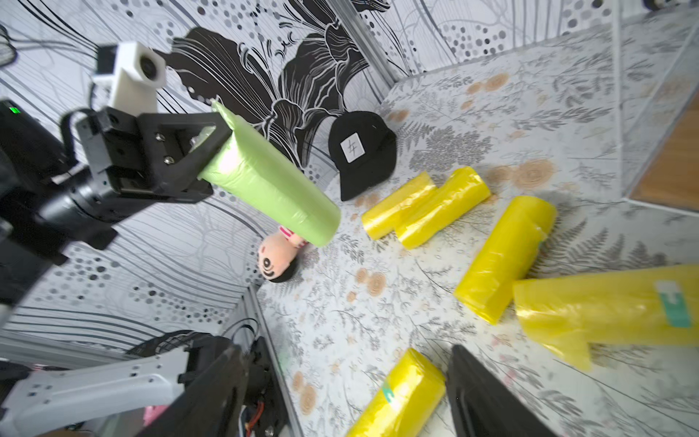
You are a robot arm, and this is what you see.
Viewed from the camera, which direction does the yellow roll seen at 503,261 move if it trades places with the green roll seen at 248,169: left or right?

left

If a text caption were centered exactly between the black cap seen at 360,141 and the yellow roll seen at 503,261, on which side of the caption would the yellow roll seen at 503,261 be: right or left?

right

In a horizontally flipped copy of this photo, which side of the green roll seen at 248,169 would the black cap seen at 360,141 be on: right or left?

left

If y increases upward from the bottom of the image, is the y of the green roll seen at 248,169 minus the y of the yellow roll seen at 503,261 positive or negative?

positive

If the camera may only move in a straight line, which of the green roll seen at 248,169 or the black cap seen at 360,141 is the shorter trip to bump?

the green roll

